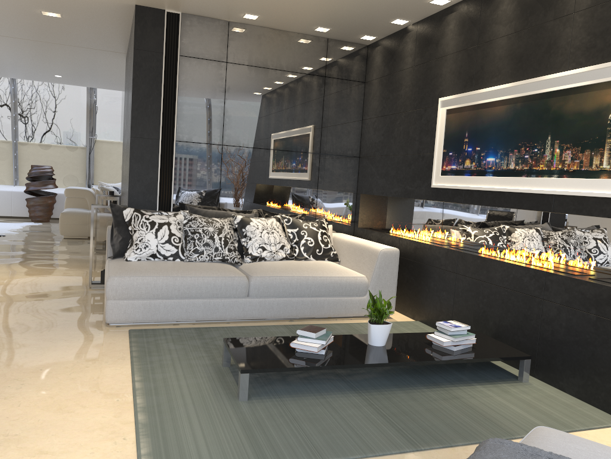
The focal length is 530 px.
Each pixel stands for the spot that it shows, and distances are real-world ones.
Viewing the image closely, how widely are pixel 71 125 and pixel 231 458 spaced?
11588 millimetres

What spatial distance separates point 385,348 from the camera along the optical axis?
3505mm

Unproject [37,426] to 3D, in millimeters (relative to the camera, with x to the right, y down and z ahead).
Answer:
(-1286, 945, 2543)

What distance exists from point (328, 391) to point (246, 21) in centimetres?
407

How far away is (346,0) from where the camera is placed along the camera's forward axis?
4777mm

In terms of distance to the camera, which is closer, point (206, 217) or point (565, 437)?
point (565, 437)

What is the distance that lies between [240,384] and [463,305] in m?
2.24

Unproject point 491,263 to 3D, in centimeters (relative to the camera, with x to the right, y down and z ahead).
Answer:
(145, 27, 411)

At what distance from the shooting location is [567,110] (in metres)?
3.47

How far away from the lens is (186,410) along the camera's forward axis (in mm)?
2798

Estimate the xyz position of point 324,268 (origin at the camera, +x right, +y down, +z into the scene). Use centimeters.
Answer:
(18, 37, 501)

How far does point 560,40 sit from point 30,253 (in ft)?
23.0

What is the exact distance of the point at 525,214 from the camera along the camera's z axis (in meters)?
4.30

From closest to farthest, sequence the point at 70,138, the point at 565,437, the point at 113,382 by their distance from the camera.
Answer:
1. the point at 565,437
2. the point at 113,382
3. the point at 70,138

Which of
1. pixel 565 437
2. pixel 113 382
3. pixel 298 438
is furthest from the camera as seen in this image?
pixel 113 382

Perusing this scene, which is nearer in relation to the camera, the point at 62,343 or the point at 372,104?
the point at 62,343

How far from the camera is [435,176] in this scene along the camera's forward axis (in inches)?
190

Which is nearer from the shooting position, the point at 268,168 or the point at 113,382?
the point at 113,382

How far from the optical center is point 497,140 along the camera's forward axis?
409cm

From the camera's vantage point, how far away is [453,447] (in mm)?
2610

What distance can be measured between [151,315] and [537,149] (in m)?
3.19

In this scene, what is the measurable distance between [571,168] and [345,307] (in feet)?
7.52

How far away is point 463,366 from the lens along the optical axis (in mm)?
3816
